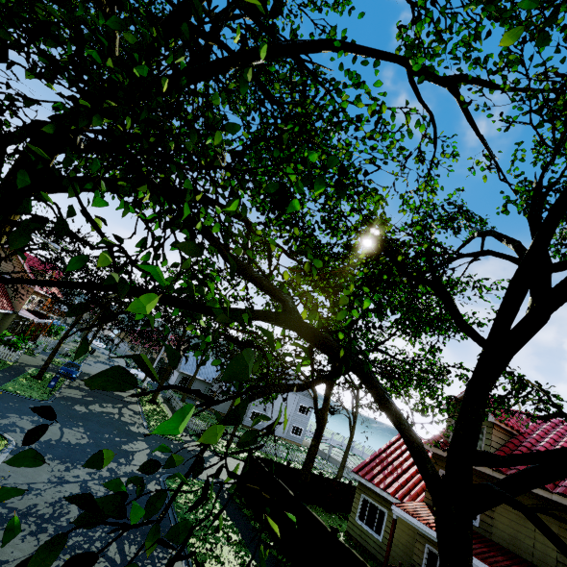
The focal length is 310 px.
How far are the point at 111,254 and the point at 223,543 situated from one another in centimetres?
1464

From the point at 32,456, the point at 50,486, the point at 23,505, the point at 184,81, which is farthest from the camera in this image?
the point at 50,486

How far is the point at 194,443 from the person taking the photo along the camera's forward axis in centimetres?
2567

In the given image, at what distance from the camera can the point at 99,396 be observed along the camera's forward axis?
2851 centimetres

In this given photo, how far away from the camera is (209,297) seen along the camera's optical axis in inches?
190

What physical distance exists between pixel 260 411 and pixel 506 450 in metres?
34.1

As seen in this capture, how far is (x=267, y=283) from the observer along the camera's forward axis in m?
4.17

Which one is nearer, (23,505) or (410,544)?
(23,505)

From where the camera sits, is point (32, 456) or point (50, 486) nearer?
point (32, 456)

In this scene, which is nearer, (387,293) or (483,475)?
(483,475)

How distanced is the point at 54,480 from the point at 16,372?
17.6 metres

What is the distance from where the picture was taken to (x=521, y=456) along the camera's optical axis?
5.08 meters

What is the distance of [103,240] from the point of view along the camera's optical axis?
90.5 inches

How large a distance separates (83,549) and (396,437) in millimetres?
17707

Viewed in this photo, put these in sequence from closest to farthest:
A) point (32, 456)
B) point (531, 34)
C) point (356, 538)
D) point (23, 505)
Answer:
point (32, 456) → point (531, 34) → point (23, 505) → point (356, 538)

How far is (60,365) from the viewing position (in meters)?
34.4

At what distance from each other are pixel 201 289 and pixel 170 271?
1.05 metres

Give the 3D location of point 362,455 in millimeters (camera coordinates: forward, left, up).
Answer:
(69873, -17995, -38627)

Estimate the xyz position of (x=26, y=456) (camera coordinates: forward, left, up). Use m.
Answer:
(1.68, 1.35, -0.91)

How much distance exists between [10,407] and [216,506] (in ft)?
42.4

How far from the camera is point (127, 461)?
55.5 feet

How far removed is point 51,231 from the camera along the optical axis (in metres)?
2.07

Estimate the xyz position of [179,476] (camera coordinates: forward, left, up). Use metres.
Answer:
(1.96, 0.65, -1.20)
